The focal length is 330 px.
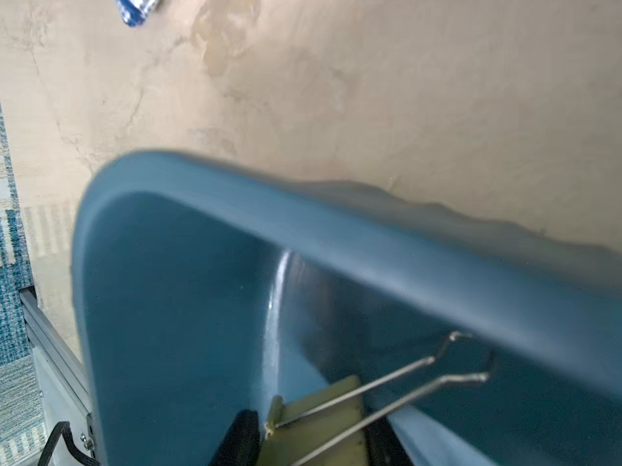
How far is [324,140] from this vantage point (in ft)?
0.349

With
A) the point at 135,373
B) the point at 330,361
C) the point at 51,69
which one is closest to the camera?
the point at 135,373

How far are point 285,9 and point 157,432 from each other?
0.133m

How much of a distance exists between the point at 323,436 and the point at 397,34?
0.319ft

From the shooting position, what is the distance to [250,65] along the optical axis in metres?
0.119

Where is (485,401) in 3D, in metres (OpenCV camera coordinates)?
(0.045, 0.041, 0.084)

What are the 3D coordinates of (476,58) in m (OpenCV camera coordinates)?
(0.038, -0.038, 0.078)

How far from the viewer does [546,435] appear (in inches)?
3.03

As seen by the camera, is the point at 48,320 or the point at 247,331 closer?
the point at 247,331

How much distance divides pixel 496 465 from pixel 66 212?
1.033ft

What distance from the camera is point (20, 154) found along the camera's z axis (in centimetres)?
30.8

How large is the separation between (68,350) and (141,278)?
0.380m

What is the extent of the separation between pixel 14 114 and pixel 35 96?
2.59 inches

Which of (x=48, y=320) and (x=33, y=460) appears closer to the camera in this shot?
(x=48, y=320)

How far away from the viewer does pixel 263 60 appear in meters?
0.115

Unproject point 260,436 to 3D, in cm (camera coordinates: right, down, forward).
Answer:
(-1.6, 5.8, 9.8)

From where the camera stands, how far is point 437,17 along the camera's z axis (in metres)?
0.081

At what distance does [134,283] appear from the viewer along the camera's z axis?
0.081 m

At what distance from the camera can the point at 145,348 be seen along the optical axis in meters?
0.091

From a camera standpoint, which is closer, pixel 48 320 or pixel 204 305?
pixel 204 305

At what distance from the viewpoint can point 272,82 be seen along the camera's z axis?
0.375 feet

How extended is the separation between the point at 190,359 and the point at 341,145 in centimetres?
7.9

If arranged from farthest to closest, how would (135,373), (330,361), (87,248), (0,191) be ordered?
1. (0,191)
2. (330,361)
3. (135,373)
4. (87,248)
